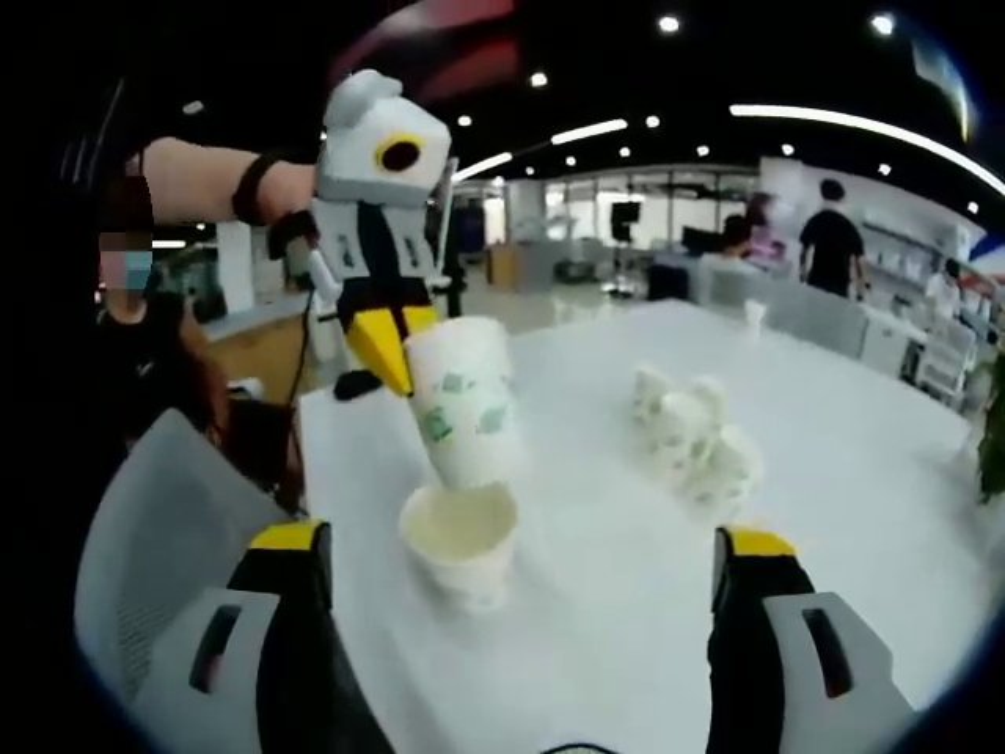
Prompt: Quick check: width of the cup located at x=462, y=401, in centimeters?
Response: 5.2

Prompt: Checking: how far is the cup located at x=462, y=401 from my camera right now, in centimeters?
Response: 15.9

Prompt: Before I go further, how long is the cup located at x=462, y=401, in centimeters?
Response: 8.4

